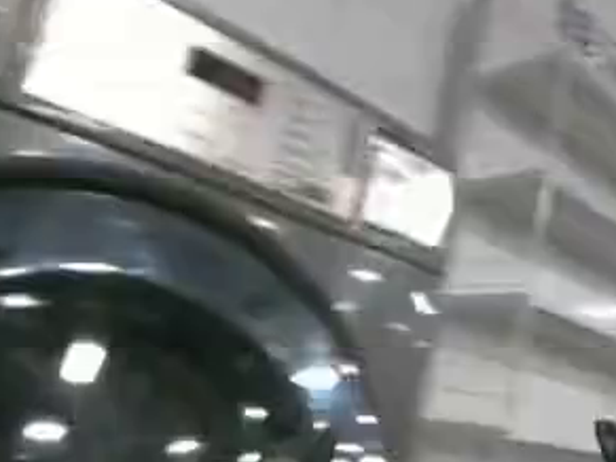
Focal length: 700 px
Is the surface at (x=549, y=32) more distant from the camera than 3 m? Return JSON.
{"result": false}
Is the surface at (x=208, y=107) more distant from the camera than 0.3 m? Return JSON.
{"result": true}
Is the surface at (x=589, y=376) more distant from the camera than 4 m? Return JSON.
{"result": false}
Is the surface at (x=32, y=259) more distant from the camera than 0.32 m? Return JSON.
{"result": true}
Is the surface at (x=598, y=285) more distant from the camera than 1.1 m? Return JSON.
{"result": true}
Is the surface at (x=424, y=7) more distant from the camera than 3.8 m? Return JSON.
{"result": false}
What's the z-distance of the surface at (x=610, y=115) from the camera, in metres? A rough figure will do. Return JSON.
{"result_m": 2.0}
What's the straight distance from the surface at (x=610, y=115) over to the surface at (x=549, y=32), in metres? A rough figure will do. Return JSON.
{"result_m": 0.3}
